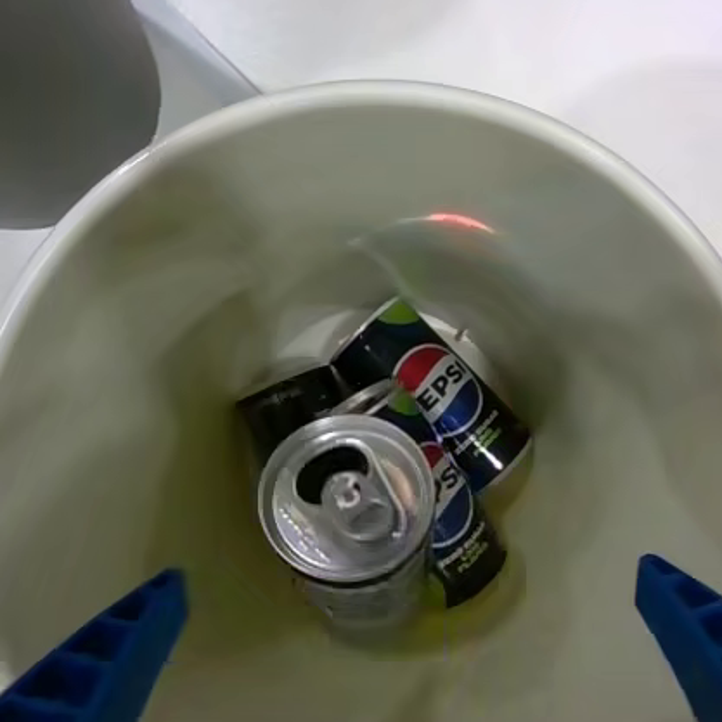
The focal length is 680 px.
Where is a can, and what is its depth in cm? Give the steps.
Pixel: (483, 437)
Endpoints: (361, 327), (507, 473)
Size in pixels = √((507 − 361)² + (473 − 327)²) = 206 px
Actual size ≈ 10.3 cm
Depth = focal length × actual size ÷ size in pixels = 680 × 10.3 ÷ 206 = 34.0 cm
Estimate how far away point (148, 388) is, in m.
0.256
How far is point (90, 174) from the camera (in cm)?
34.2
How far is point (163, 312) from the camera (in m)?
0.239
